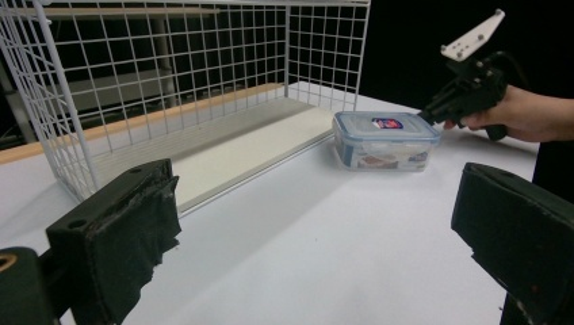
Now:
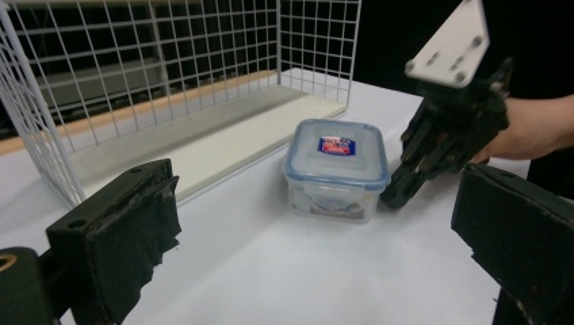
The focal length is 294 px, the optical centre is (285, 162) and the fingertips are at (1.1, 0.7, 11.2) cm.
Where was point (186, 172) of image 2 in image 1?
[197, 179]
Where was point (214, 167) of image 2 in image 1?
[225, 175]
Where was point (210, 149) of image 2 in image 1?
[221, 158]
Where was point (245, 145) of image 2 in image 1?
[255, 154]
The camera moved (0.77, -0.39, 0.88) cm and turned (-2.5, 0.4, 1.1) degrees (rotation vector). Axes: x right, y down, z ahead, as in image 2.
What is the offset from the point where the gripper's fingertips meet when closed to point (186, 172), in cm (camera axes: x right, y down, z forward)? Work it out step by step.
Match in image 1: (197, 179)
Lens distortion: small
Corrected for the turn = (197, 179) rotated by (2.5, -0.4, -1.1) degrees = (195, 168)
Disparity in x = 195 − 186 = 9 px, too small to triangulate
Depth by eye ≈ 31.2 cm
Right of the camera = (x − centre x) × depth / focal length = (186 − 285) × 31.2 / 294 = -10.5 cm
Down from the camera = (y − centre y) × depth / focal length = (172 − 162) × 31.2 / 294 = 1.1 cm
Offset = (right, down, depth) − fingertips = (-10.5, 1.1, 31.2) − (1.1, 0.7, 11.2) = (-11.6, 0.4, 20.0) cm
Between the fingers? no
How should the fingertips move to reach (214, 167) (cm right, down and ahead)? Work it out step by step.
Match in image 1: (225, 175)
Lens distortion: small
Corrected for the turn = (225, 175) rotated by (2.5, -0.4, -1.1) degrees = (223, 163)
Disparity in x = 223 − 214 = 9 px, too small to triangulate
Depth by eye ≈ 32.2 cm
Right of the camera = (x − centre x) × depth / focal length = (214 − 285) × 32.2 / 294 = -7.8 cm
Down from the camera = (y − centre y) × depth / focal length = (167 − 162) × 32.2 / 294 = 0.5 cm
Offset = (right, down, depth) − fingertips = (-7.8, 0.5, 32.2) − (1.1, 0.7, 11.2) = (-8.9, -0.2, 21.0) cm
Between the fingers? no
